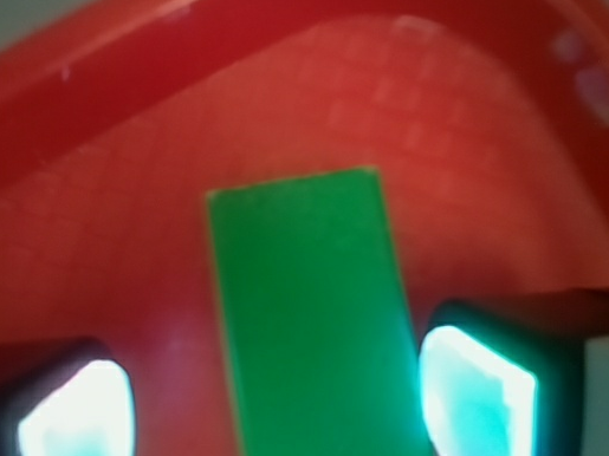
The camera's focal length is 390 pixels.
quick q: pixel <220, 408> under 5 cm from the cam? No.
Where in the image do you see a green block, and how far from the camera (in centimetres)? <319, 336>, 5.9 cm
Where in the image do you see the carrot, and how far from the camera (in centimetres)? No carrot visible.
